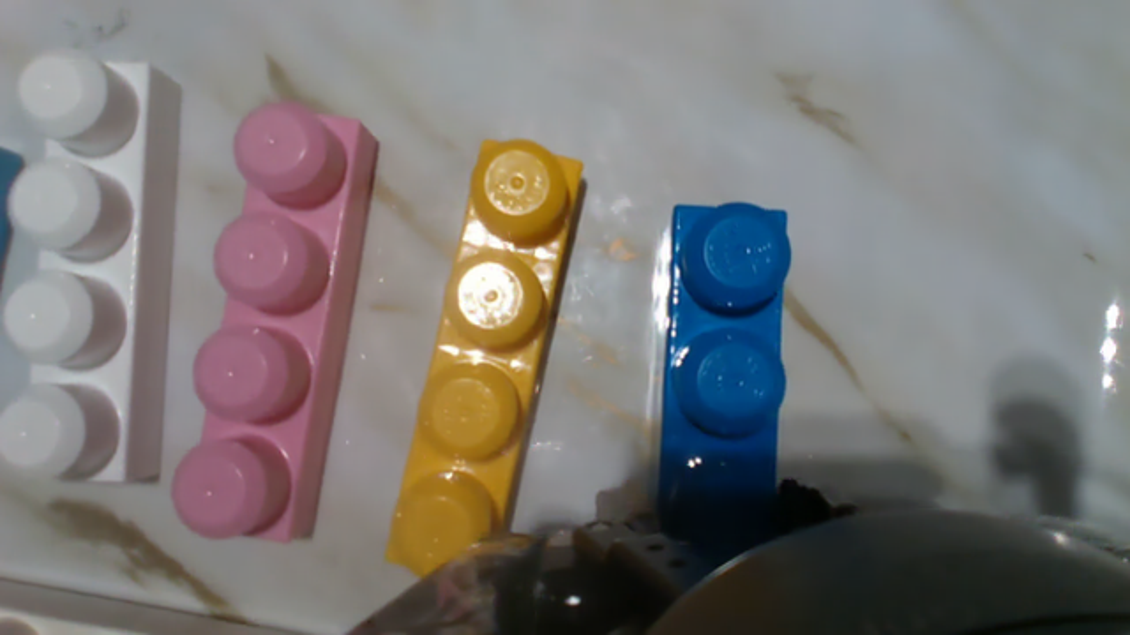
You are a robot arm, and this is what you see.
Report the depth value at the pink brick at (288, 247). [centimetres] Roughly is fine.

22

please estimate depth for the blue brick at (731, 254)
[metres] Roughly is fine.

0.20

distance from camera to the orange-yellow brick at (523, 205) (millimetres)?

220

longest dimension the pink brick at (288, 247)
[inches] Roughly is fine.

5

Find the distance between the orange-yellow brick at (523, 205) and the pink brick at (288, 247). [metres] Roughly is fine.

0.07

